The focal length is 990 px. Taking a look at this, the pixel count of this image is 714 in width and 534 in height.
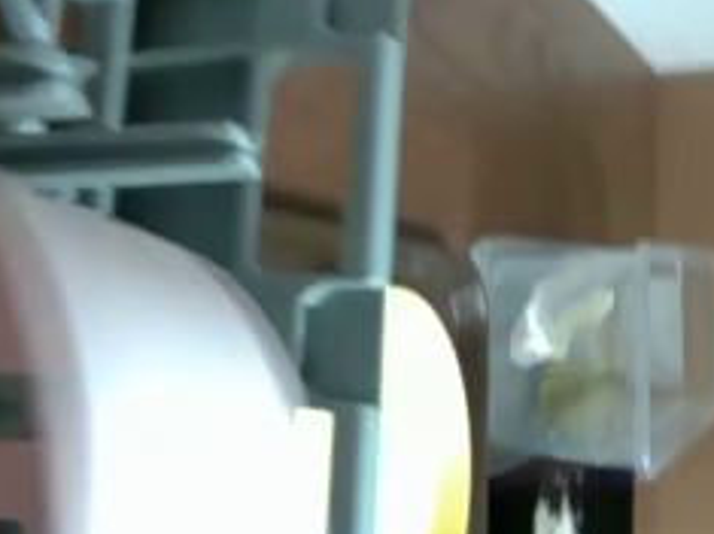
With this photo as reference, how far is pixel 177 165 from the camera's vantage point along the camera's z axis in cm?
21.1

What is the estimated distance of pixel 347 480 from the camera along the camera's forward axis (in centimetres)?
24.5

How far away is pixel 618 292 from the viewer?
0.58 m

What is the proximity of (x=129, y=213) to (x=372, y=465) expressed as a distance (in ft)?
0.34

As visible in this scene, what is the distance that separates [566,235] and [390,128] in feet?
1.78

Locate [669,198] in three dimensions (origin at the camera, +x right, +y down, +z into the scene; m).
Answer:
(0.355, -0.077, 1.095)

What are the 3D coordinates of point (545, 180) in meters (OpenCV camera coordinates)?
(0.140, -0.064, 0.723)

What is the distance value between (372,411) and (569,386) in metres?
0.43

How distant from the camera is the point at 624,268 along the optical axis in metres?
0.57

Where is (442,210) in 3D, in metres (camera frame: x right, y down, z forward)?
(0.048, -0.032, 0.549)

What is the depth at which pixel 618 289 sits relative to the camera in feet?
1.90

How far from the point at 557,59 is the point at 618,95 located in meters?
0.22

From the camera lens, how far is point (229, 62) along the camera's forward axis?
0.903ft

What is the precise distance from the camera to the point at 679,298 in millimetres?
811

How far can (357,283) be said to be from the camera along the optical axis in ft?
0.82

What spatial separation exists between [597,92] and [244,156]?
71.3 centimetres

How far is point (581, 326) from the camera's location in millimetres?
614

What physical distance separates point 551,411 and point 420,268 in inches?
7.76
